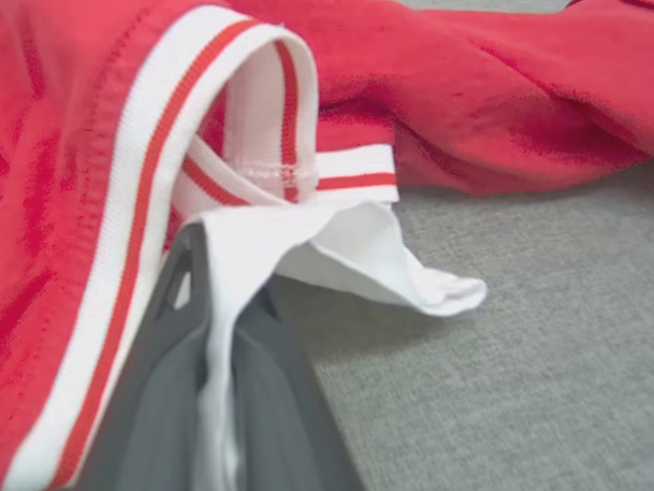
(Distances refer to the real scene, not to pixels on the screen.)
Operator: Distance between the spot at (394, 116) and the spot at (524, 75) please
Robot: 3.8 centimeters
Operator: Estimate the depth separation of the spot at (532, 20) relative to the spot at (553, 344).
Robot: 2.6 centimeters
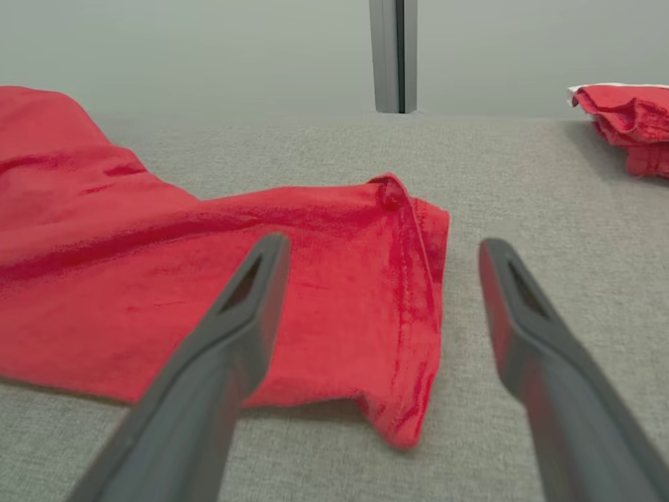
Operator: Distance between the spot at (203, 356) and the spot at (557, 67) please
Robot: 67.1 centimeters
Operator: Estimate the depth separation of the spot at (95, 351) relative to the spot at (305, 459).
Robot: 2.8 centimeters
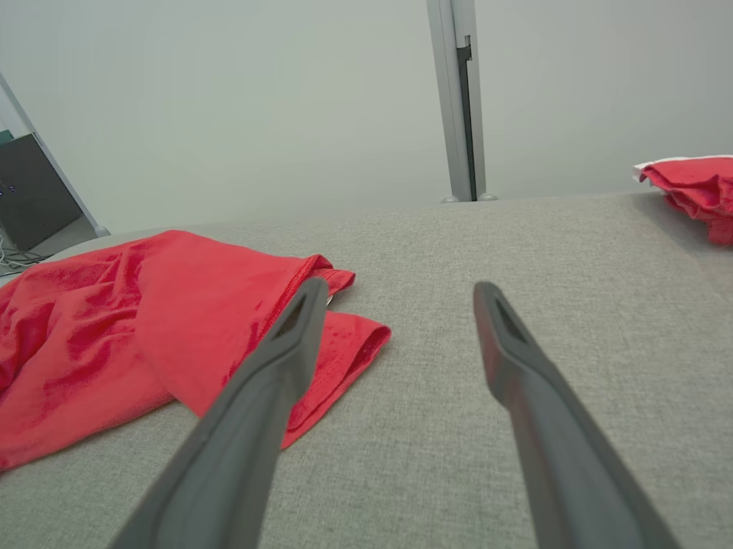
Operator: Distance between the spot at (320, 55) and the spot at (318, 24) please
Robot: 4.3 centimeters
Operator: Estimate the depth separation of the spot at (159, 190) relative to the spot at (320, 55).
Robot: 29.7 centimeters
